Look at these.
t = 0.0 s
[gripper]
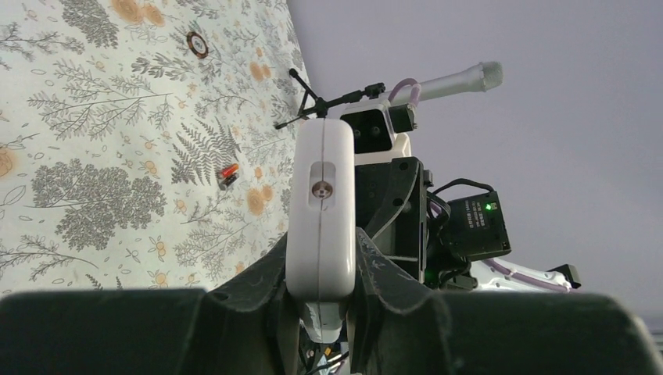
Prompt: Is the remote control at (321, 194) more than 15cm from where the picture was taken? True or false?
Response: False

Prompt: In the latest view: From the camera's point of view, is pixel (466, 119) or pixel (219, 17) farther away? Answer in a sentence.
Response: Out of pixel (219, 17) and pixel (466, 119), the one further from the camera is pixel (466, 119).

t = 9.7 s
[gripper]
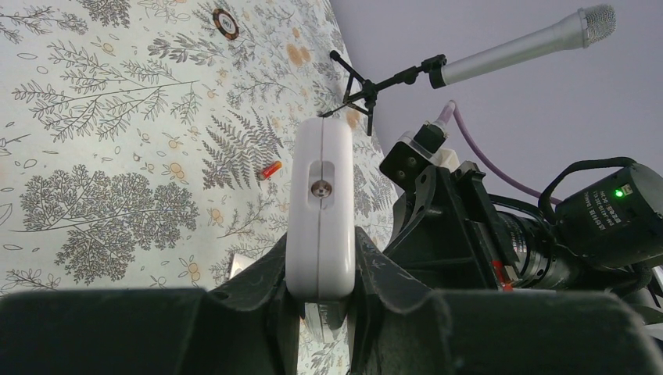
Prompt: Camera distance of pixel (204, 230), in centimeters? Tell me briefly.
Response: The estimated depth of pixel (204, 230) from the camera is 32.7cm.

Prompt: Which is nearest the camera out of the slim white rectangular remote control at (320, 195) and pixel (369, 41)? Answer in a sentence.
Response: Of the slim white rectangular remote control at (320, 195) and pixel (369, 41), the shallower in depth is the slim white rectangular remote control at (320, 195).

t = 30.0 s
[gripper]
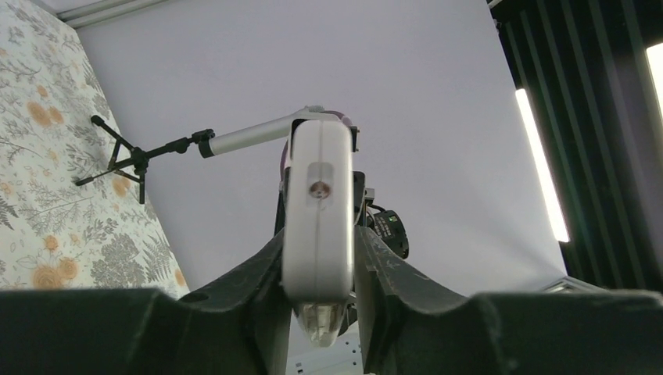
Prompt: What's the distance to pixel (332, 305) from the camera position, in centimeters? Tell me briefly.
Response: Looking through the camera, pixel (332, 305) is about 8.6cm away.

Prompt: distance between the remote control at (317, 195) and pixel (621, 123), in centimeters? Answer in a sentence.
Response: The Euclidean distance from the remote control at (317, 195) to pixel (621, 123) measures 225.5cm.

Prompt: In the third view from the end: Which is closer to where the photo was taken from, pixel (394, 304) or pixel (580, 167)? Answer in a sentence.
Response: Of pixel (394, 304) and pixel (580, 167), the lower depth value goes to pixel (394, 304).

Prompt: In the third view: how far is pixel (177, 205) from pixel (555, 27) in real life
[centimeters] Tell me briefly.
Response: Pixel (555, 27) and pixel (177, 205) sit about 224.5cm from each other.

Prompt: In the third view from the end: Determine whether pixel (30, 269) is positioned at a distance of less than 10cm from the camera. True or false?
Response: False

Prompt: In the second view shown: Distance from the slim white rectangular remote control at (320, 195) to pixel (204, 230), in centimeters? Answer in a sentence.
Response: distance from pixel (204, 230) to the slim white rectangular remote control at (320, 195) is roughly 26.9cm

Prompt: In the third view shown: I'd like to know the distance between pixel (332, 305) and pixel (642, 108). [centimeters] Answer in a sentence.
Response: The actual distance between pixel (332, 305) and pixel (642, 108) is close to 219.6cm.

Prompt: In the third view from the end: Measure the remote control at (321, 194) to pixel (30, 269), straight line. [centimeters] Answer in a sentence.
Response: Pixel (30, 269) lies at a distance from the remote control at (321, 194) of about 31.3cm.

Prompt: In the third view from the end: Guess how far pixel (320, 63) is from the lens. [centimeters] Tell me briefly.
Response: The camera is separated from pixel (320, 63) by 88.2cm.

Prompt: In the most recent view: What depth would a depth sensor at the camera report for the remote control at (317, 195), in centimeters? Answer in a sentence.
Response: The z-distance from the camera to the remote control at (317, 195) is 8.9cm.

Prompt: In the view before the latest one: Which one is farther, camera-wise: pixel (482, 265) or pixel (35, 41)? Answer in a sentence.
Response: Of the pair pixel (482, 265) and pixel (35, 41), the one farther out is pixel (35, 41).

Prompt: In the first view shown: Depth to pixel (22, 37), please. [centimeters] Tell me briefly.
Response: In camera coordinates, pixel (22, 37) has a depth of 30.3cm.

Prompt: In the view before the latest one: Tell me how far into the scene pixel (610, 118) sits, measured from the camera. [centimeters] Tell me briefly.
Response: Measured from the camera, pixel (610, 118) is 60.9cm away.

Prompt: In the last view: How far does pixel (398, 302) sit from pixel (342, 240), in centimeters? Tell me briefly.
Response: Pixel (398, 302) lies at a distance from pixel (342, 240) of about 2.1cm.

